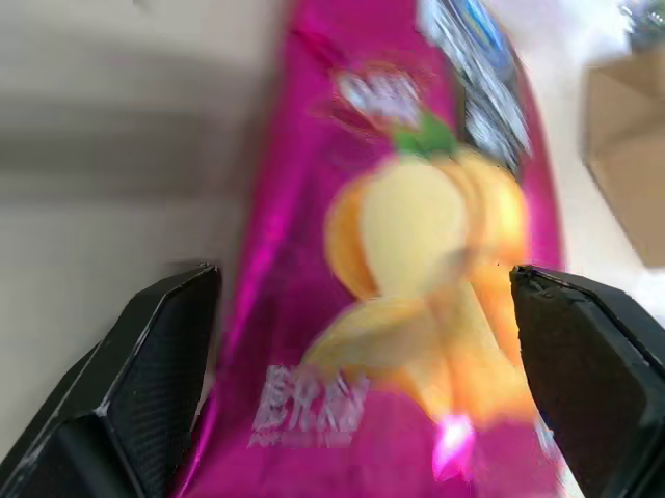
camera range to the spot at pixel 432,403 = 10.7 centimetres
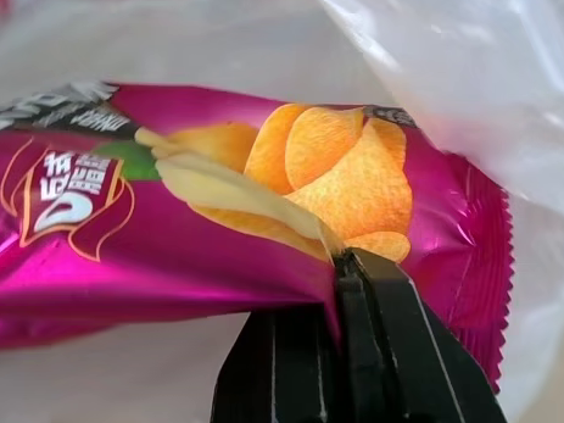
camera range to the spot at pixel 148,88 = 13.4 centimetres
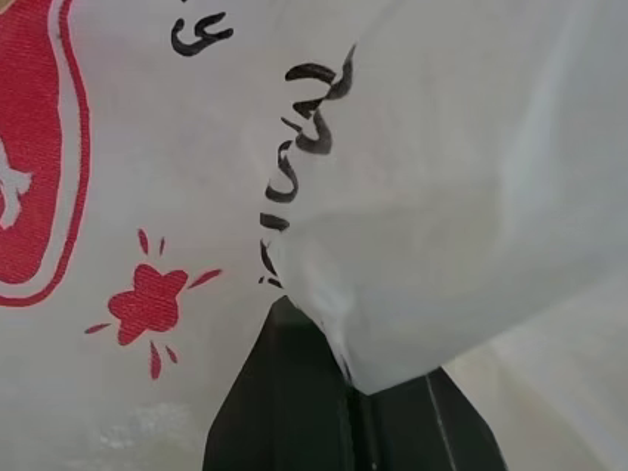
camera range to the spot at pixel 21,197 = 12.7 centimetres
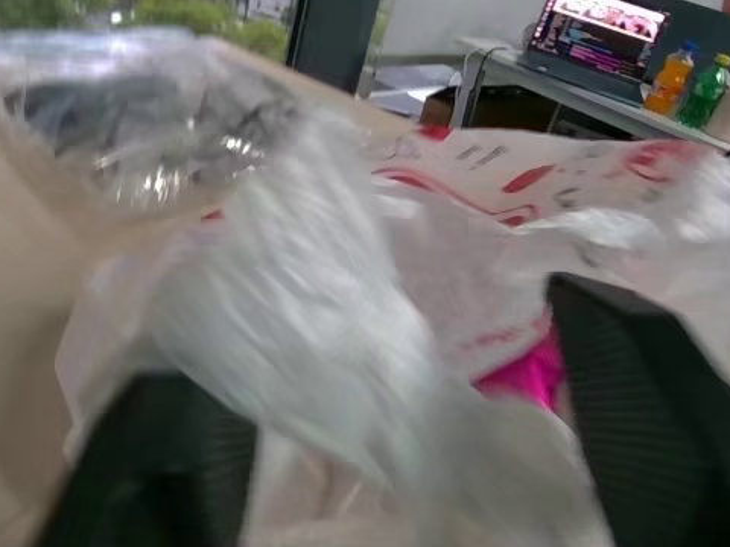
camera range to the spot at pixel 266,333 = 7.1 centimetres
